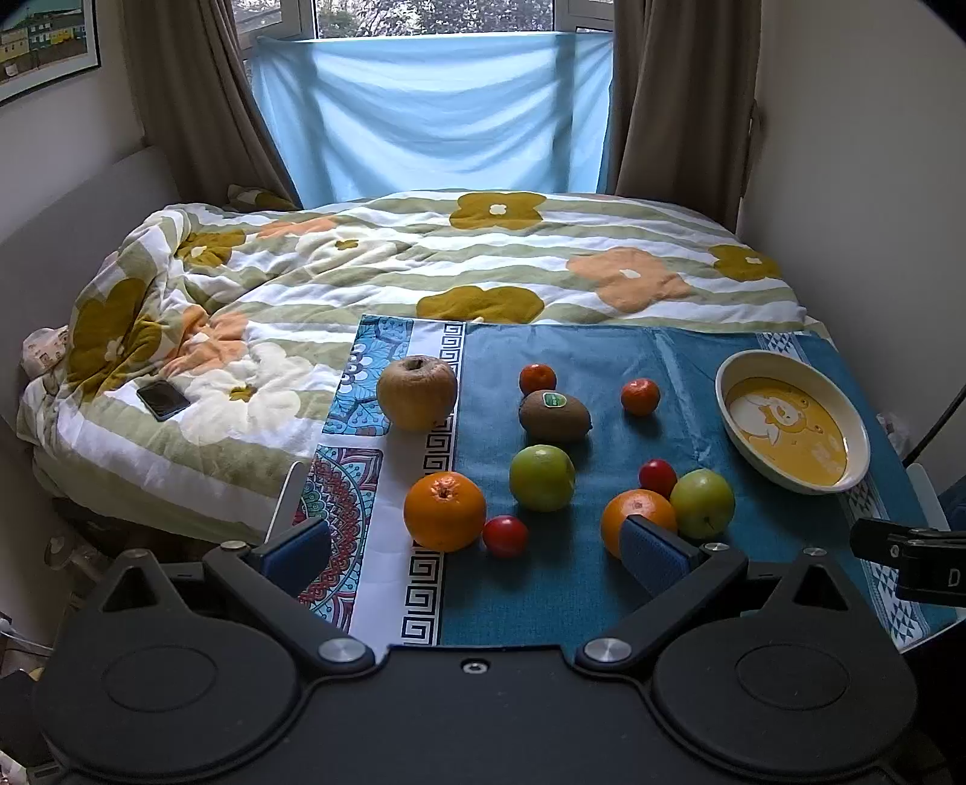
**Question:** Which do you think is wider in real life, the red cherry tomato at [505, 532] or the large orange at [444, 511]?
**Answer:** large orange

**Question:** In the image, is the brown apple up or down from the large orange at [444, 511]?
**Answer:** up

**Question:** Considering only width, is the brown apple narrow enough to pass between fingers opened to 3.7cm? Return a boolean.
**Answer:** false

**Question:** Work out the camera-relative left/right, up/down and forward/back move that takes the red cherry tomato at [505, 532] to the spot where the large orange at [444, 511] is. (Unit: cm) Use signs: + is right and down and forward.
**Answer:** [-4.3, -1.8, -1.0]

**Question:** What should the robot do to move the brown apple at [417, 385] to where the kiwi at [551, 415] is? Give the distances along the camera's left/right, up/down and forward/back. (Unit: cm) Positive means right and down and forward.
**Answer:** [11.5, 2.6, 0.6]

